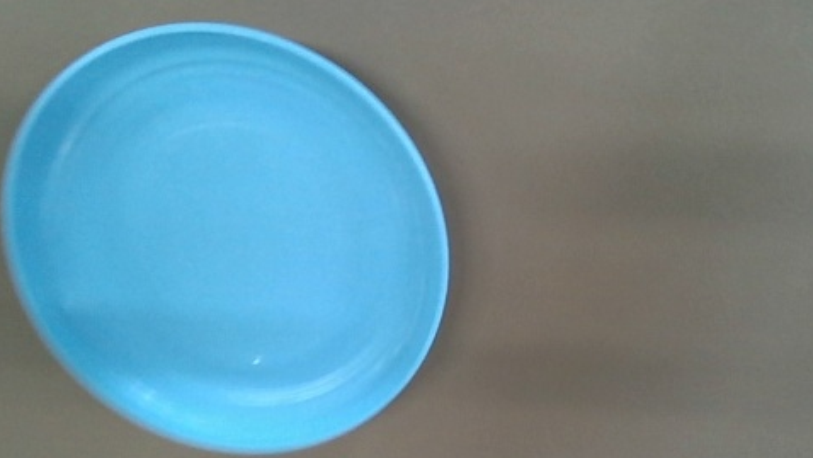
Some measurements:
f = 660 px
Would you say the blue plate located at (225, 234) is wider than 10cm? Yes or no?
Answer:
yes
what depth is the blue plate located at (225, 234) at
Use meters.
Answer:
about 0.310m
